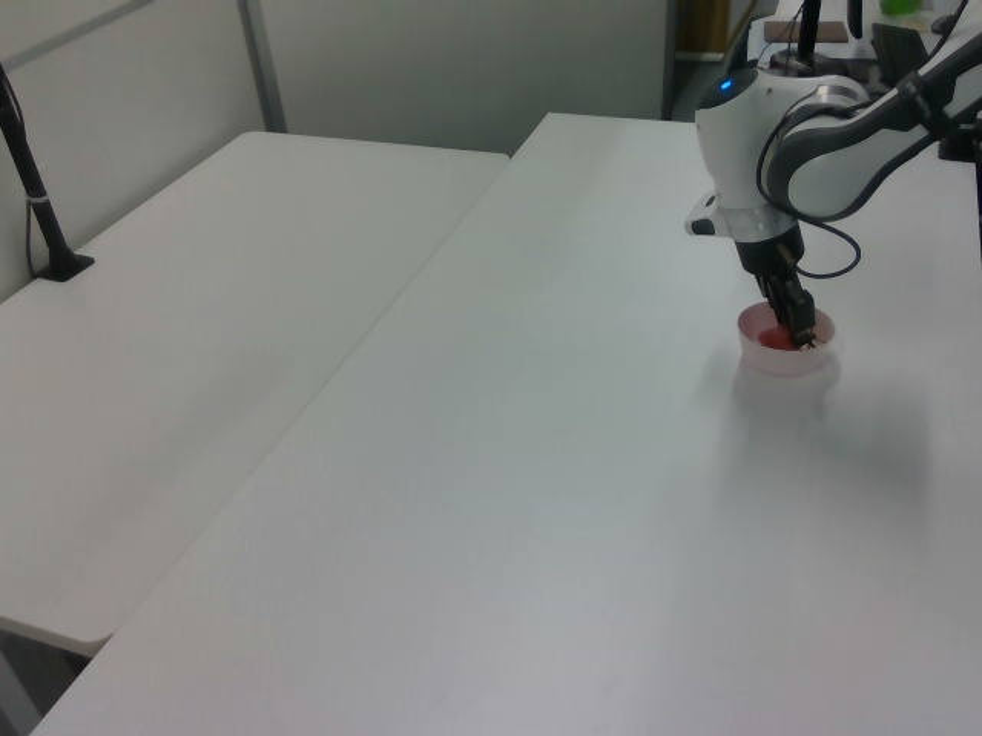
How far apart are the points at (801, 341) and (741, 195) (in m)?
0.230
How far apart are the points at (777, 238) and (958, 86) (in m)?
0.286
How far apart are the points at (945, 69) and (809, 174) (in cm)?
14.4
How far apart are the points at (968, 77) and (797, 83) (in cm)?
18.5
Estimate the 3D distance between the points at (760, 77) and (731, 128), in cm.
6.0
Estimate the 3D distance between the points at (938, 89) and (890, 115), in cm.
4.4
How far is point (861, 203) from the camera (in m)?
0.925
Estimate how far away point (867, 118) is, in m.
0.875
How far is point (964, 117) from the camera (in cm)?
85.4
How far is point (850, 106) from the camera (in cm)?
94.4
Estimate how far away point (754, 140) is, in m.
0.991
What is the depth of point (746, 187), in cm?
102.9
